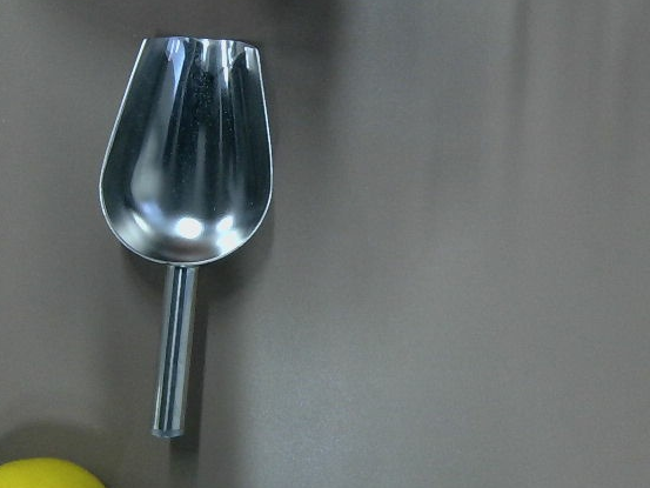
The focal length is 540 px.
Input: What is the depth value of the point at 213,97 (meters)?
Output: 0.340 metres
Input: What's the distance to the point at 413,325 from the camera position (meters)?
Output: 0.359 metres
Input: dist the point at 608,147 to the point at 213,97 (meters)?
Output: 0.259 metres
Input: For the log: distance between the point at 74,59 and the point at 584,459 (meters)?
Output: 0.428 metres
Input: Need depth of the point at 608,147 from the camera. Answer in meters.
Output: 0.358 metres
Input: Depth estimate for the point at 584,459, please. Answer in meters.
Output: 0.364 metres
